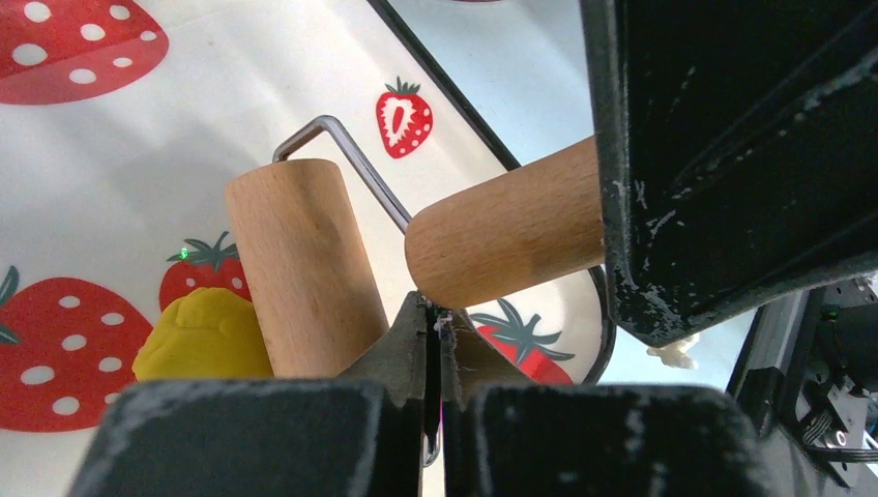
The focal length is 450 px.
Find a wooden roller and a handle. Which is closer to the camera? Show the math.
Wooden roller: pixel (318, 305), depth ≈ 13.2 cm
Handle: pixel (504, 237), depth ≈ 9.9 cm
Compare the depths: 9.9 < 13.2
Closer to the camera: handle
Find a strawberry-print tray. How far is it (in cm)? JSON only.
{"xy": [159, 90], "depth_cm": 17.8}
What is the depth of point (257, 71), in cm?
20.0
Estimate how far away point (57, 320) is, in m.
0.140
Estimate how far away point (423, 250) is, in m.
0.107
